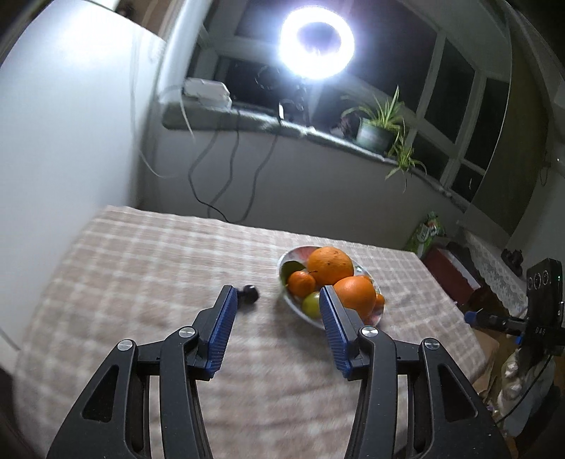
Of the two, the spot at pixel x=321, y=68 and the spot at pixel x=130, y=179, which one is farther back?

spot at pixel x=321, y=68

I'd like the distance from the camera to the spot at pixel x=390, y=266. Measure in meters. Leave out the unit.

0.470

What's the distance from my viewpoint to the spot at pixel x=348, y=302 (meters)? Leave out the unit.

0.246

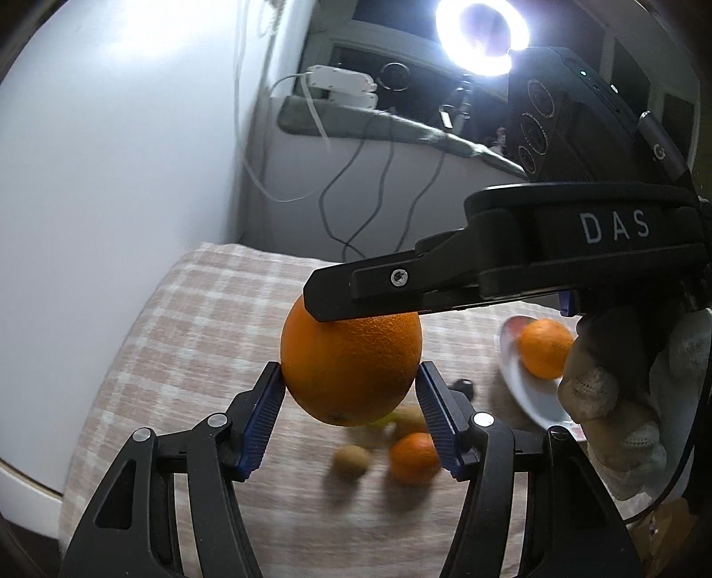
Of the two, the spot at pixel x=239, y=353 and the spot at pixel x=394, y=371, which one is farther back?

spot at pixel x=239, y=353

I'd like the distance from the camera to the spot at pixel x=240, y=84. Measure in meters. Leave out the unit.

0.322

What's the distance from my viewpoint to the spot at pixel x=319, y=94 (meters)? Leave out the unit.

0.468

